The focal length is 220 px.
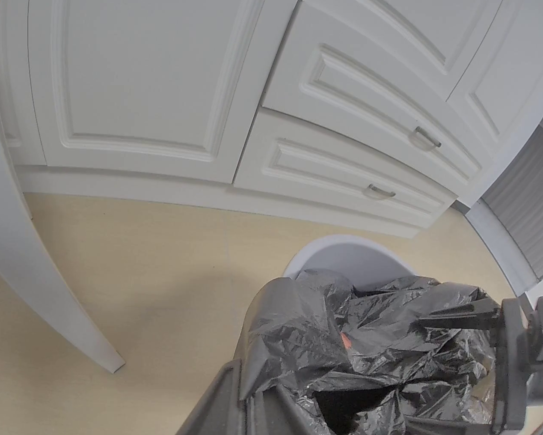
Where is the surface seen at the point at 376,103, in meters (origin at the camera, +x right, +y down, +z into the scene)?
(0.209, -0.227, 0.404)

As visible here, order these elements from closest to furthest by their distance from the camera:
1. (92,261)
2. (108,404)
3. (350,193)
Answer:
1. (108,404)
2. (92,261)
3. (350,193)

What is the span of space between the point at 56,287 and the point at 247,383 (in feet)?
0.397

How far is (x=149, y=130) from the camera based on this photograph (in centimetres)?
35.3

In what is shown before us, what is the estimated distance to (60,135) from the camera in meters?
0.291

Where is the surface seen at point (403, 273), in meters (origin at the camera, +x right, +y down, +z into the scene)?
(0.154, 0.060, 0.235)

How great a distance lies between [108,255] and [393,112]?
24.65 inches

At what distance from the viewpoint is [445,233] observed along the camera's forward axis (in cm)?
119.7

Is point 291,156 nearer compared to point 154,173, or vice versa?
point 154,173

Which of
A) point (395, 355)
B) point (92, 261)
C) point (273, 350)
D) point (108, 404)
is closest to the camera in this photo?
point (273, 350)

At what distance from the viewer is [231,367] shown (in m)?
0.072

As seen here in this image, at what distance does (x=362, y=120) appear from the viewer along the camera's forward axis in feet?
1.405

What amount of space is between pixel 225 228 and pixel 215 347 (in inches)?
10.58

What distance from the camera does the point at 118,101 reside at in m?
0.299

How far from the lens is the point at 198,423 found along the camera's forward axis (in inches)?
1.72

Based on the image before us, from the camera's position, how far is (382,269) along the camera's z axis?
24.0 cm

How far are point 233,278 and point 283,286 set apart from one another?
1.058 ft

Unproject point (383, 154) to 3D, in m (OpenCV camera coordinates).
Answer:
(0.267, -0.153, 0.505)

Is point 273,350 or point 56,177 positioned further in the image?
point 56,177

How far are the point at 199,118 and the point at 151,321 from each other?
0.352m

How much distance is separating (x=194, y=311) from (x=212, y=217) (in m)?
0.237

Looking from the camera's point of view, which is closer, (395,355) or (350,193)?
(395,355)

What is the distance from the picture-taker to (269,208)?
576mm
